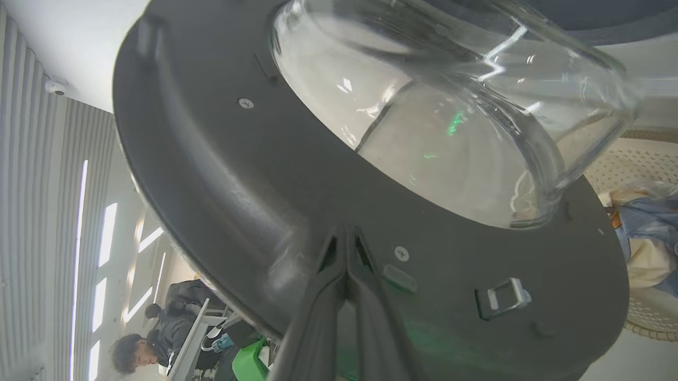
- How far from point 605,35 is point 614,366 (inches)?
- 17.8 in.
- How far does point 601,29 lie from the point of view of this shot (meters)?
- 0.237 m.
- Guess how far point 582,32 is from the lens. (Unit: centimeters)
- 25.1 cm.
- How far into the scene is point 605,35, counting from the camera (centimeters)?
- 23.7 cm.
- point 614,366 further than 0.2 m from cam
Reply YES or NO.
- YES.
